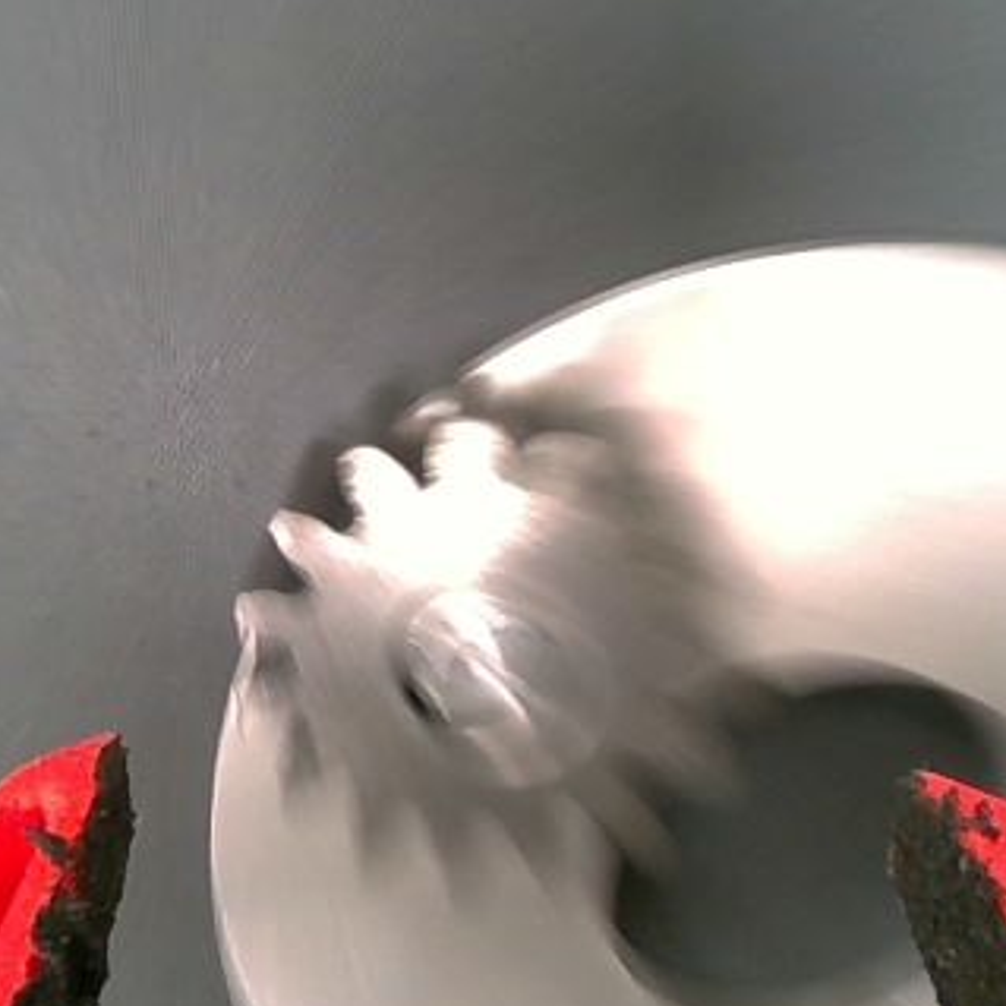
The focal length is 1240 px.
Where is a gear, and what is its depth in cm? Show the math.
Pixel: (493, 651)
Opposite edges: (475, 820), (499, 430)
Apparent span = √((499 - 475)² + (820 - 430)²) = 391 px
Physical span ≈ 4.7 cm
Distance from the camera = focal length · physical span / apparent span = 1240 · 4.7 / 391 = 14.9 cm
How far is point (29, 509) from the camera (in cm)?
14.6
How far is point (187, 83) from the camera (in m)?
0.132
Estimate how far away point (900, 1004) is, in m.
0.154
